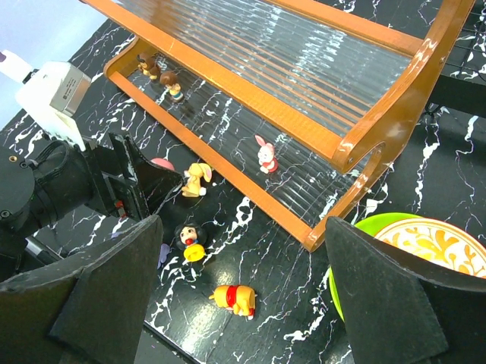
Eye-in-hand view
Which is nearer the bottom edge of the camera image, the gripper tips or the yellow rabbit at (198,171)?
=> The gripper tips
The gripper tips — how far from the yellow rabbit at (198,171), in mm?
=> Around 277 mm
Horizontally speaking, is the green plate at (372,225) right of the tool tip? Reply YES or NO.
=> YES
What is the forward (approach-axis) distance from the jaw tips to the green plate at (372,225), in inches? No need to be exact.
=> Around 4 in
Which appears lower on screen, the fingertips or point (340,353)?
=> Point (340,353)
